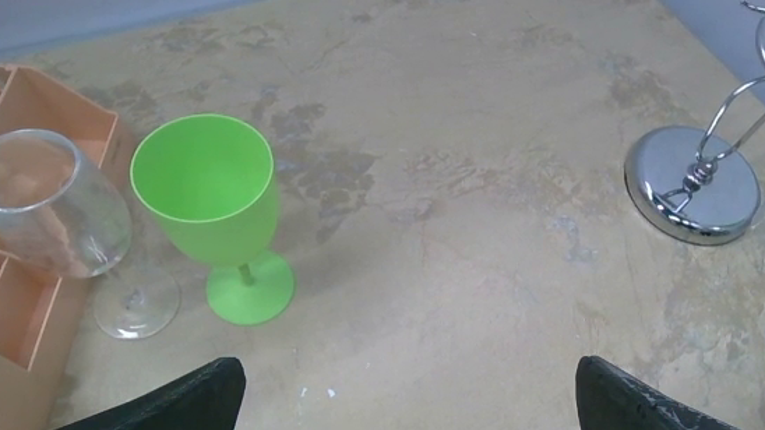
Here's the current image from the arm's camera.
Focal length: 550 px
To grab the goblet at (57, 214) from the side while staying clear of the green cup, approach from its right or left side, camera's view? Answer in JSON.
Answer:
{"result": "left"}
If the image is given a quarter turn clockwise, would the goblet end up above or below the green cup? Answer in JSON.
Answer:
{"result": "above"}
